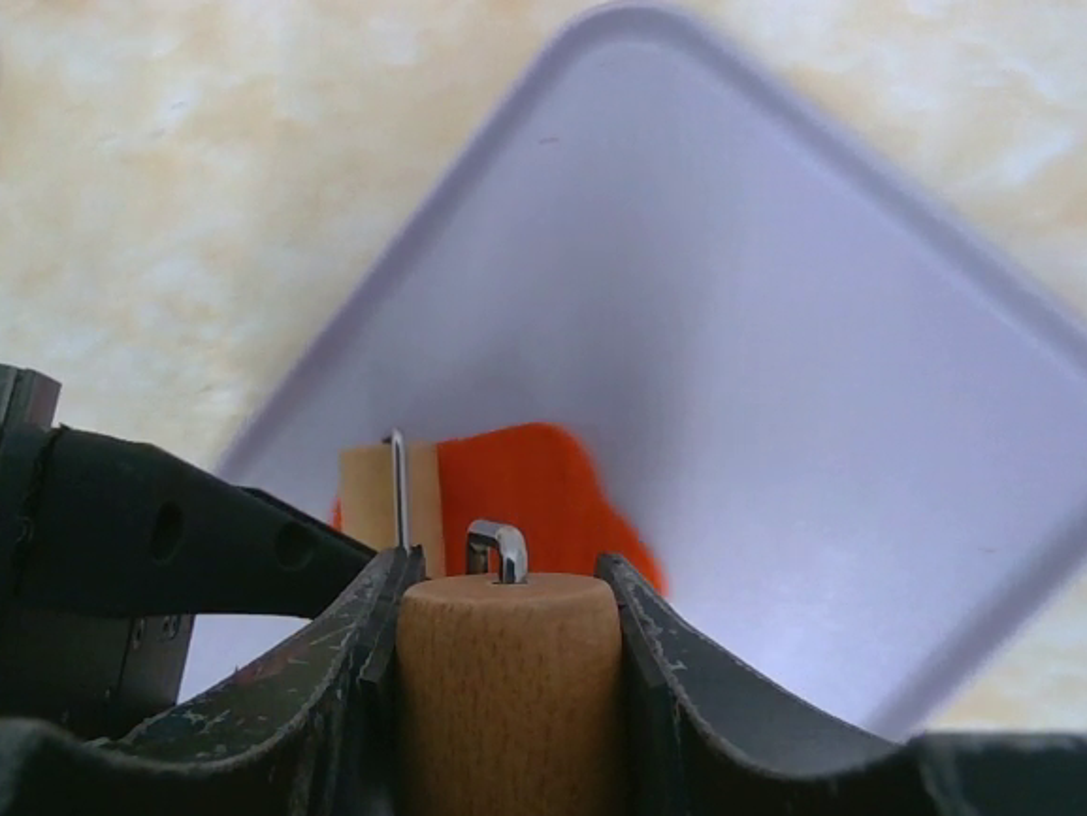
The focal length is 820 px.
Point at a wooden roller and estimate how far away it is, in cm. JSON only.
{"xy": [507, 649], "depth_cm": 9.8}
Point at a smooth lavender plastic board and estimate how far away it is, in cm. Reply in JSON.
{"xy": [669, 277], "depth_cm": 25.9}
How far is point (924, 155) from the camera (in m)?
0.243
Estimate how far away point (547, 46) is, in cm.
26.2
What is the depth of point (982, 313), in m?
0.243
